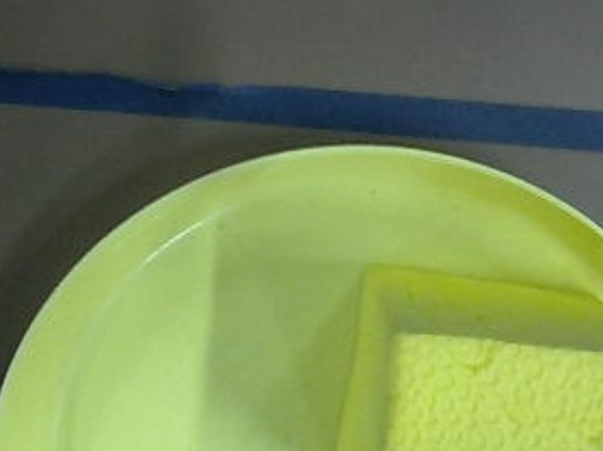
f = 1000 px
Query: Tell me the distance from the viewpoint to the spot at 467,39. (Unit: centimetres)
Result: ~25.0 centimetres.
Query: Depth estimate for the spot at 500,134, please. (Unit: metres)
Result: ~0.254 metres.
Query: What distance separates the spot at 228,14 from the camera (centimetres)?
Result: ~24.9 centimetres.
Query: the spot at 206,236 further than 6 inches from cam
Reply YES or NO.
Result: YES.
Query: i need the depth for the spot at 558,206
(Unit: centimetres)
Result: ~24.5 centimetres.
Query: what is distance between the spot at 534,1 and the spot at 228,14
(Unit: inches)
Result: ~3.0 inches.
